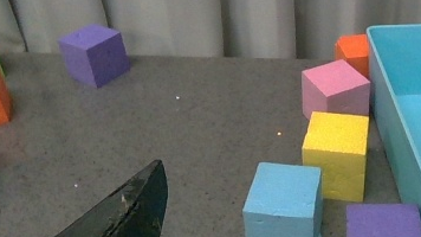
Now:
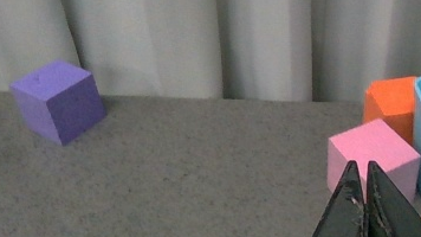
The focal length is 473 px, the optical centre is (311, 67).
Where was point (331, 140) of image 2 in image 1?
[304, 73]
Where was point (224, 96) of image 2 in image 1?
[224, 55]
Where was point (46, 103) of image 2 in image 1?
[86, 52]
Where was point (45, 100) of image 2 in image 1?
[86, 49]
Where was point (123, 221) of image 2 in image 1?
[146, 135]
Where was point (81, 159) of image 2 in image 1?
[112, 97]
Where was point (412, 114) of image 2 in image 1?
[367, 56]
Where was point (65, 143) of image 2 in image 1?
[99, 86]
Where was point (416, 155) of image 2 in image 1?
[367, 82]
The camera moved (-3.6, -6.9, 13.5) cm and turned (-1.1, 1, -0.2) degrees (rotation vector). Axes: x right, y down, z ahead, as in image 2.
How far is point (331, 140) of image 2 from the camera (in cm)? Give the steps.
Same point in image 1: (304, 73)
Lens distortion: small
Corrected for the turn = (304, 73) rotated by (1.1, -1, 0.2) degrees = (296, 64)
Disparity in y = 64 - 140 = -76 px
Pixels from centre = 64 - 67 = -3 px
Depth = (focal length · move down - pixels from centre · move ahead) / disparity = (473 · (-6.9) - (-3) · 13.5) / (-76) = (-3263.7 - (-40.5)) / (-76) = -3223.2 / (-76) = 42.4 cm
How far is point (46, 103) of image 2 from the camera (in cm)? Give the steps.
Same point in image 1: (86, 52)
Lens distortion: small
Corrected for the turn = (86, 52) rotated by (1.1, -1, 0.2) degrees = (76, 42)
Disparity in y = 42 - 103 = -61 px
Pixels from centre = 42 - 67 = -25 px
Depth = (focal length · move down - pixels from centre · move ahead) / disparity = (473 · (-6.9) - (-25) · 13.5) / (-61) = (-3263.7 - (-337.5)) / (-61) = -2926.2 / (-61) = 48.0 cm
